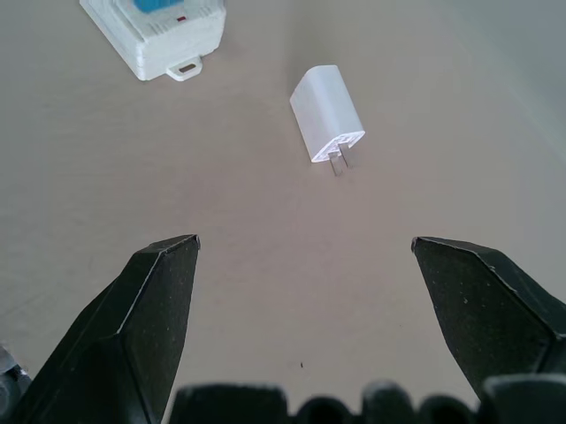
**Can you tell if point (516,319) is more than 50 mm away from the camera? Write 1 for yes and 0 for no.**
1

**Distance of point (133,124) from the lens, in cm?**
20.5

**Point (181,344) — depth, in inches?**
3.4

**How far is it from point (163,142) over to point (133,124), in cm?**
2.0

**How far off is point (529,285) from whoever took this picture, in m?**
0.066

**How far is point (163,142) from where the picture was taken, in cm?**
20.9

